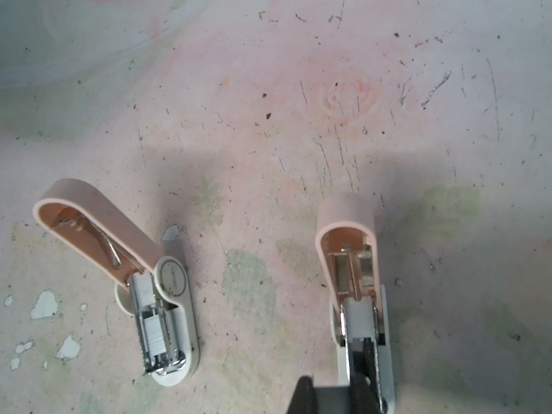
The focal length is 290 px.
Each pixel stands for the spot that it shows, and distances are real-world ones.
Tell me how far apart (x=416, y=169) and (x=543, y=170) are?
2.59 inches

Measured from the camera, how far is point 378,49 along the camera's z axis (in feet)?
0.611

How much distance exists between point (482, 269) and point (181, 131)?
208mm

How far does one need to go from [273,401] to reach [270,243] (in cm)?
8.1

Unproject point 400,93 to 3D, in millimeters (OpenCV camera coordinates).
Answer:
(78, -66, 173)

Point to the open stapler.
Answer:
(348, 222)

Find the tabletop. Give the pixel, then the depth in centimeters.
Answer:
(534, 88), 14.6 centimeters

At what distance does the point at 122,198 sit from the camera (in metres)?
0.225

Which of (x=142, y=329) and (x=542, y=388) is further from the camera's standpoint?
(x=142, y=329)

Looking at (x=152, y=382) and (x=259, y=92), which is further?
(x=259, y=92)

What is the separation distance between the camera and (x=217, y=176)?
20.3 cm

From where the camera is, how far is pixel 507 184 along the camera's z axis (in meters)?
0.139

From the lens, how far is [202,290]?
0.613 ft

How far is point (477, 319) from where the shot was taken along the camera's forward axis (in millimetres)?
129

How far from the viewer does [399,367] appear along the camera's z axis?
5.36 inches

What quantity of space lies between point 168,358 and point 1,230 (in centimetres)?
17.9

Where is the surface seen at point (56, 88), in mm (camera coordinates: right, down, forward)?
(-171, -88, 276)

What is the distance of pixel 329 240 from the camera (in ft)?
0.330

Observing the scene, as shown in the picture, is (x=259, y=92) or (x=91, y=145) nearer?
(x=259, y=92)
